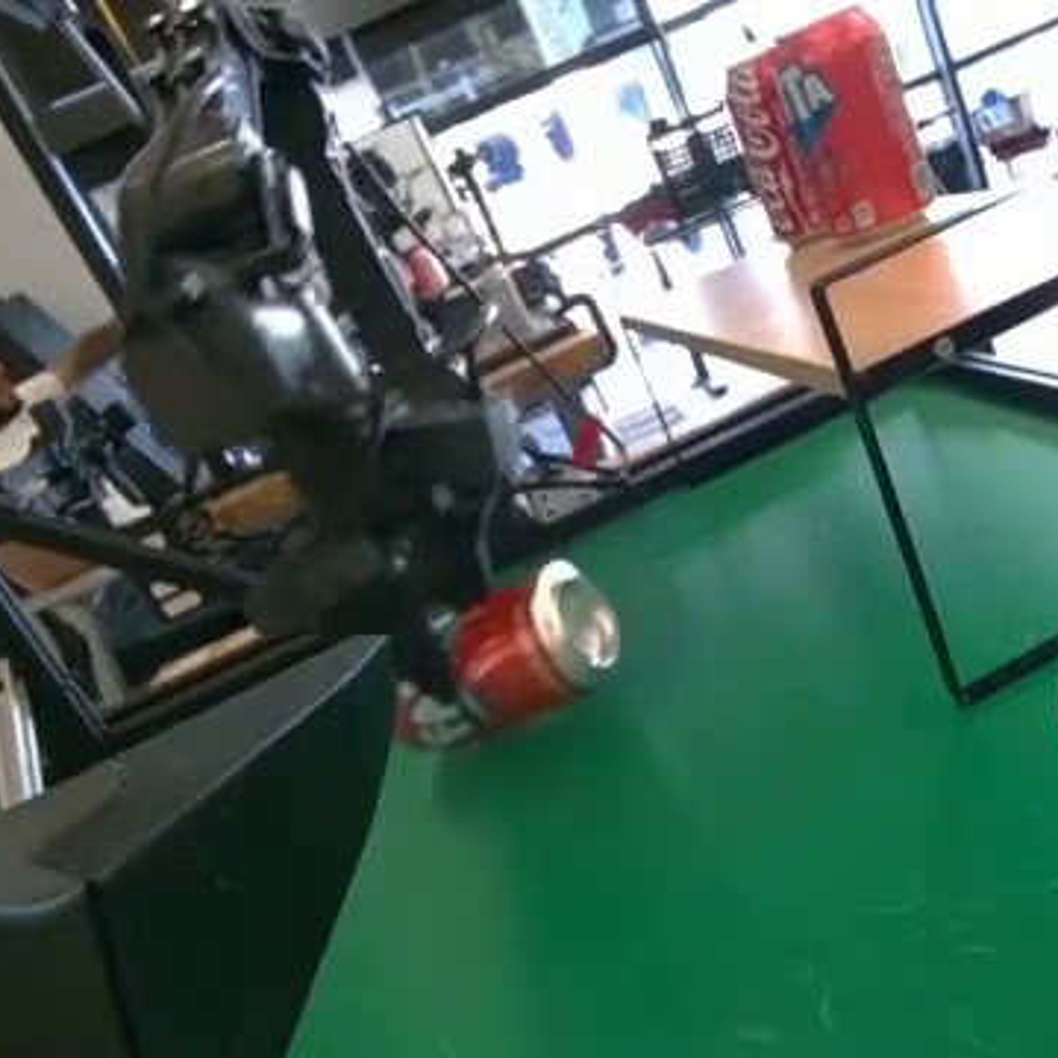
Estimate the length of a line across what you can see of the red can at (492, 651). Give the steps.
Real span ≈ 6.0 cm
Opposite edges: (471, 611), (527, 717)
Apparent span = sqrt((527 - 471)^2 + (717 - 611)^2) = 120 px
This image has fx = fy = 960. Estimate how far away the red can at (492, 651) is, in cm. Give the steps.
Depth = focal length * real span / apparent span = 960 * 6.0 / 120 = 48.0 cm
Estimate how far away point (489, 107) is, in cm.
307.6
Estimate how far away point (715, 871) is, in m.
0.365
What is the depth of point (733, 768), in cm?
41.8
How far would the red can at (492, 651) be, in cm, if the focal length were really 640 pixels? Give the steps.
Depth = focal length * real span / apparent span = 640 * 6.0 / 120 = 32.0 cm
